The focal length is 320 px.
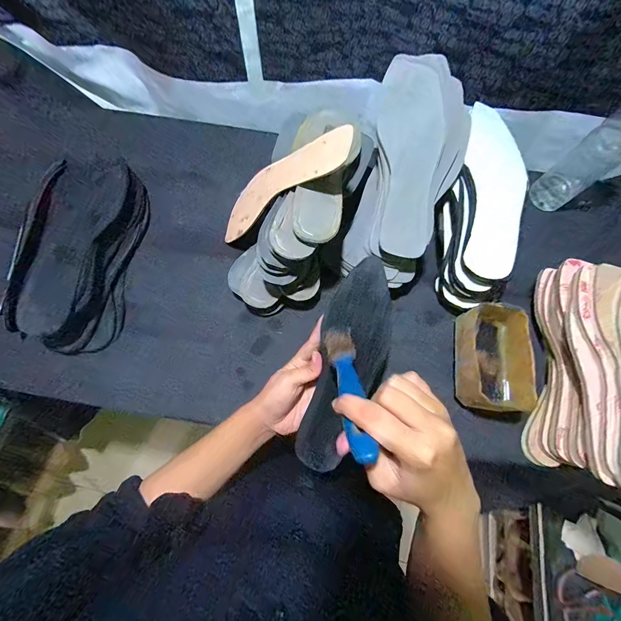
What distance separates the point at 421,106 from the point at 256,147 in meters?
0.26

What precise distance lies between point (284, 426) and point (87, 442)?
1.20 m

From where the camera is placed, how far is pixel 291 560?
1.181 feet

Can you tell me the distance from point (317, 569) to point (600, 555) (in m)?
0.58

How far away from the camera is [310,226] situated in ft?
1.14

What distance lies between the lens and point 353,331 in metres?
0.34

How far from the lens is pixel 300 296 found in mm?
413

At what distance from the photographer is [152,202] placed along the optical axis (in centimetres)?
49.3

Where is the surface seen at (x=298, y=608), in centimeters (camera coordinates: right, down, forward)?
(-1.3, 31.3, 33.1)

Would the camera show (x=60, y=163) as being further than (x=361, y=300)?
Yes

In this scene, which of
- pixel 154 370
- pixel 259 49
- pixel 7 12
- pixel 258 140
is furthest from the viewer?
pixel 7 12

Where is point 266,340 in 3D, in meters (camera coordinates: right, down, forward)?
(-0.059, 0.040, 0.428)

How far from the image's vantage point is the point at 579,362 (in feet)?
1.20

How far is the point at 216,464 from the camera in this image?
1.148 ft

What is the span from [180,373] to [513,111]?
0.82m

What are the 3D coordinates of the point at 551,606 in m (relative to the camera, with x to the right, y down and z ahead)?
(0.445, 0.546, 0.582)

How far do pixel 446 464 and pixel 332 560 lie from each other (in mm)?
239

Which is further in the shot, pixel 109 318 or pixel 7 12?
pixel 7 12

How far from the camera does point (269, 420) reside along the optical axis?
14.05 inches

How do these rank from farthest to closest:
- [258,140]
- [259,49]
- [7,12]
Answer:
[7,12], [259,49], [258,140]

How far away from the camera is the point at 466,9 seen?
50.1 cm

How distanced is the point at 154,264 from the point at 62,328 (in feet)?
0.47

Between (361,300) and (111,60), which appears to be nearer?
(361,300)
